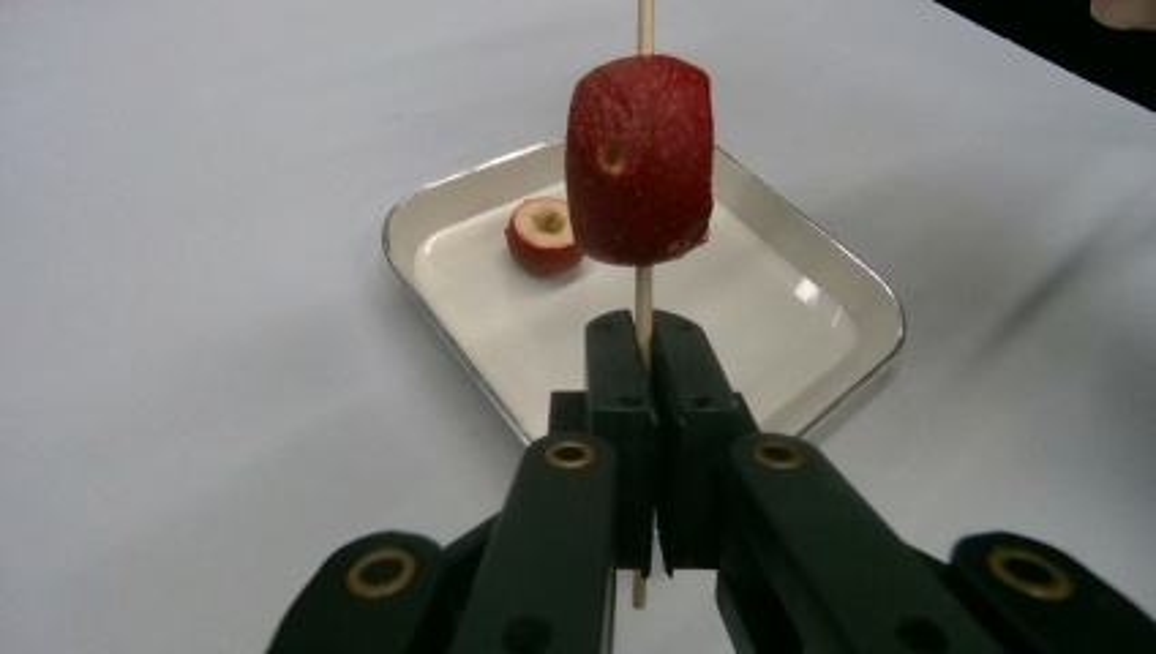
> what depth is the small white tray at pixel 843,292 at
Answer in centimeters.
23.2 cm
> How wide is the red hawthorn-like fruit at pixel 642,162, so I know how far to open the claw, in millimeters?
21 mm
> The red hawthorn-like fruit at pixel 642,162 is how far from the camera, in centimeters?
8.3 cm
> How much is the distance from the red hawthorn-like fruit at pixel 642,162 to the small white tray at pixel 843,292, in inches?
7.0 in
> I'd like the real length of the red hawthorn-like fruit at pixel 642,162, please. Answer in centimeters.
3.0 cm
